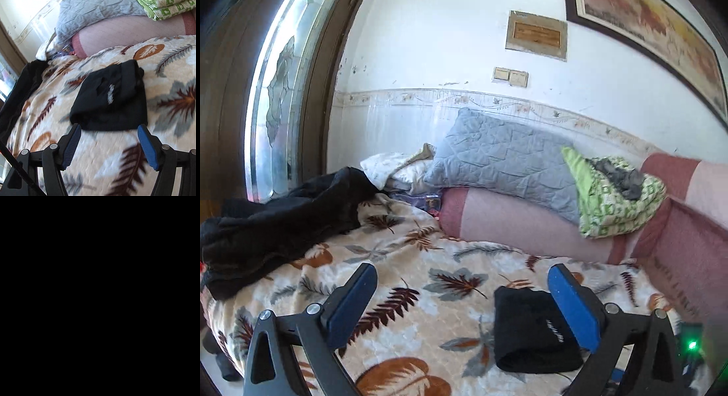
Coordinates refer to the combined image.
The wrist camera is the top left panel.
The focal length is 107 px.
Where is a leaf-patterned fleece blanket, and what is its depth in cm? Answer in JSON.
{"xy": [189, 134], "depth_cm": 14.9}
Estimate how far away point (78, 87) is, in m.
0.398
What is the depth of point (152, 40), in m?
0.455
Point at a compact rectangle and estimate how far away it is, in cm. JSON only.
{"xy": [110, 99], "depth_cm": 22.3}
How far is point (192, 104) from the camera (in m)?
0.180
